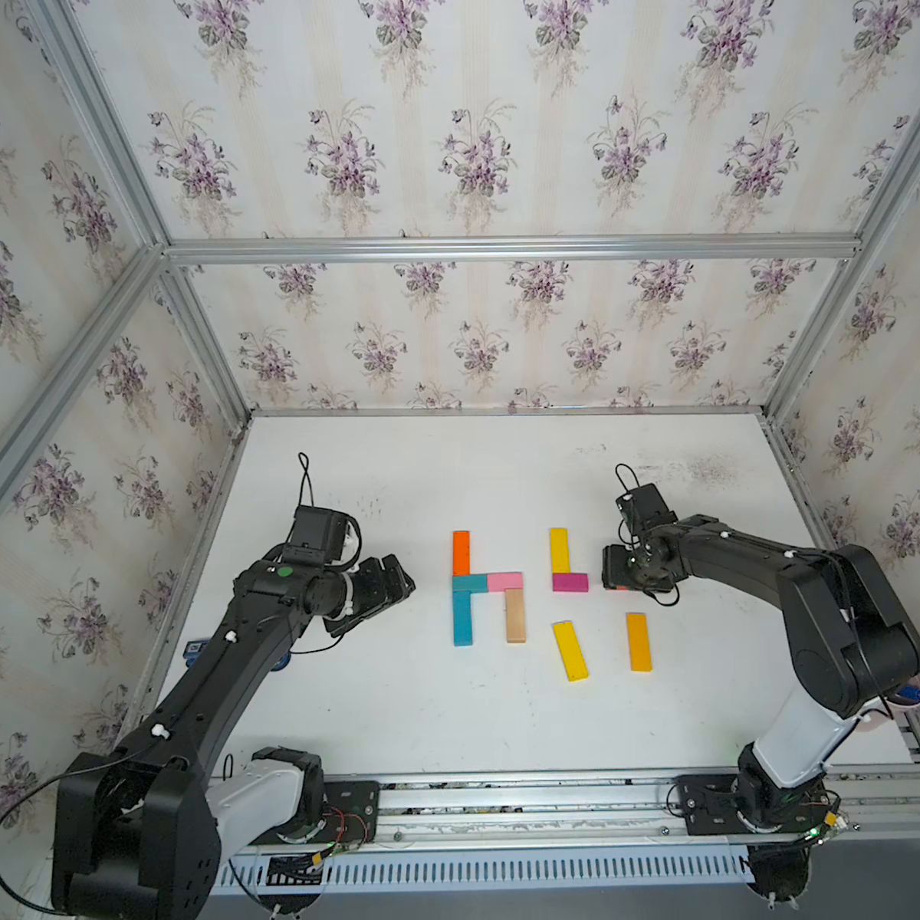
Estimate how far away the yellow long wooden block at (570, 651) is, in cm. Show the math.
Edge pixels: (560, 621), (579, 681)
Real size ≈ 9.5 cm
Size in pixels = √((579 − 560)² + (681 − 621)²) = 63 px
Focal length ≈ 560 px
Depth = focal length × real size ÷ size in pixels = 560 × 9.5 ÷ 63 = 84.4 cm
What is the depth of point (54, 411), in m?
0.69
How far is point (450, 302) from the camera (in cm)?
107.6
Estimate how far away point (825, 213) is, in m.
0.95
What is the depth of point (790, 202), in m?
0.94
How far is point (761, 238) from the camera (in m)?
0.97
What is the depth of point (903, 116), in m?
0.84
